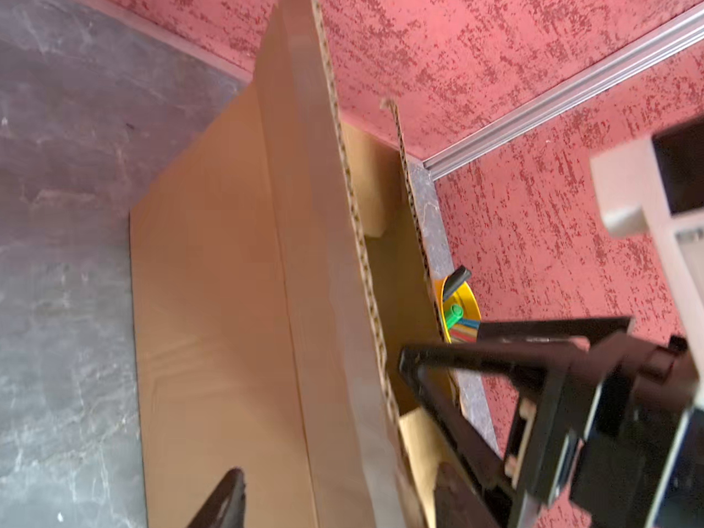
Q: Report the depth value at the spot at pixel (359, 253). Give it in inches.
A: Approximately 4.5 inches.
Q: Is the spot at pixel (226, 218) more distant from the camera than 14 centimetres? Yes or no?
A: Yes.
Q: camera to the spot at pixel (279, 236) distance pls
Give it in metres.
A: Estimated at 0.153 metres.
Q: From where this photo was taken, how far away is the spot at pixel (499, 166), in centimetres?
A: Roughly 72.0 centimetres.
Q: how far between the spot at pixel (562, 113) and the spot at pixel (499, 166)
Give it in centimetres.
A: roughly 12.5 centimetres
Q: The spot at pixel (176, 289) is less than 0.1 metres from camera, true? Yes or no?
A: No.
